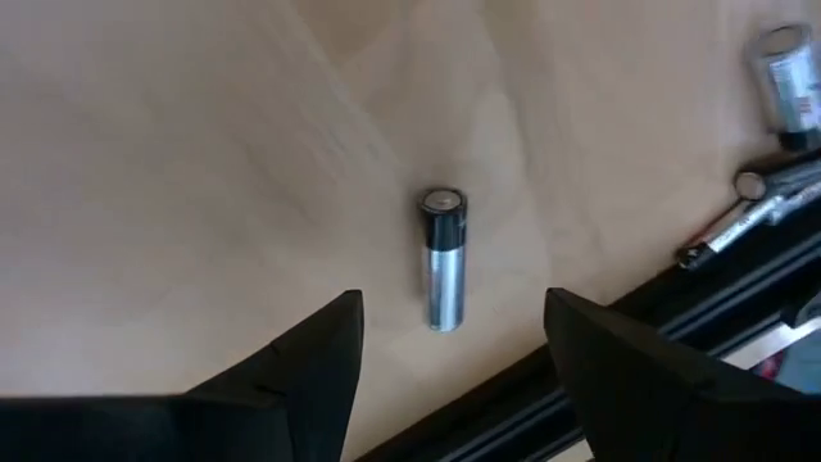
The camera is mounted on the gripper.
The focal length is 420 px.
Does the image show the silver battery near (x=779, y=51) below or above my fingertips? above
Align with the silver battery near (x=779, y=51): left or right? right
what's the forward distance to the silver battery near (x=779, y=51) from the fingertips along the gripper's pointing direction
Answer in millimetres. 34
